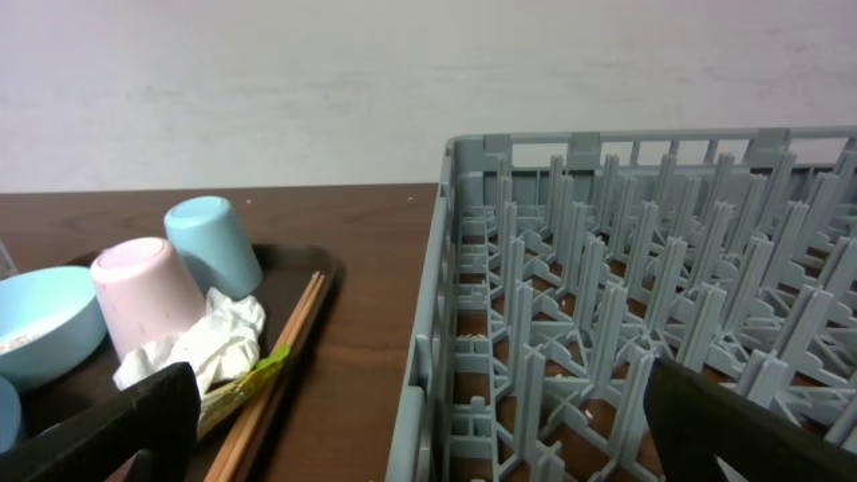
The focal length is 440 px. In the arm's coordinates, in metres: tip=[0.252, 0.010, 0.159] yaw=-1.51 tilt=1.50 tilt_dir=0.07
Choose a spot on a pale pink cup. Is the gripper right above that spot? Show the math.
Pale pink cup: at (147, 289)
Going straight down, the gripper lands: below the picture
Gap right in the picture ~ -0.205 m
Gap up in the picture ~ 0.184 m
Picture right, in the arm's axes = (cos(yaw), sin(yaw)) = (cos(-1.51), sin(-1.51)) = (0.061, -0.998)
Picture up, in the arm's axes = (-sin(yaw), cos(yaw)) = (0.998, 0.061)
Move = gap right * picture right + gap up * picture up = -0.205 * (0.061, -0.998) + 0.184 * (0.998, 0.061) = (0.171, 0.216) m
Goal = tip + move = (0.252, 0.010) + (0.171, 0.216) = (0.423, 0.226) m
Distance to move = sqrt(0.171**2 + 0.216**2) = 0.275 m
Lined up (within 0.02 m)? 0.275 >= 0.02, so no
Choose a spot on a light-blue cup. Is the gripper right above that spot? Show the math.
Light-blue cup: at (206, 234)
Going straight down, the gripper lands: below the picture
Gap right in the picture ~ -0.196 m
Gap up in the picture ~ 0.258 m
Picture right, in the arm's axes = (cos(yaw), sin(yaw)) = (cos(-1.51), sin(-1.51)) = (0.061, -0.998)
Picture up, in the arm's axes = (-sin(yaw), cos(yaw)) = (0.998, 0.061)
Move = gap right * picture right + gap up * picture up = -0.196 * (0.061, -0.998) + 0.258 * (0.998, 0.061) = (0.246, 0.211) m
Goal = tip + move = (0.252, 0.010) + (0.246, 0.211) = (0.498, 0.221) m
Distance to move = sqrt(0.246**2 + 0.211**2) = 0.324 m
Lined up (within 0.02 m)? 0.324 >= 0.02, so no
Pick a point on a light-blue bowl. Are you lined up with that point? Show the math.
Light-blue bowl: at (34, 299)
Going straight down, the gripper lands: below the picture
Gap right in the picture ~ -0.355 m
Gap up in the picture ~ 0.236 m
Picture right, in the arm's axes = (cos(yaw), sin(yaw)) = (cos(-1.51), sin(-1.51)) = (0.061, -0.998)
Picture up, in the arm's axes = (-sin(yaw), cos(yaw)) = (0.998, 0.061)
Move = gap right * picture right + gap up * picture up = -0.355 * (0.061, -0.998) + 0.236 * (0.998, 0.061) = (0.214, 0.369) m
Goal = tip + move = (0.252, 0.010) + (0.214, 0.369) = (0.466, 0.379) m
Distance to move = sqrt(0.214**2 + 0.369**2) = 0.427 m
Lined up (within 0.02 m)? 0.427 >= 0.02, so no
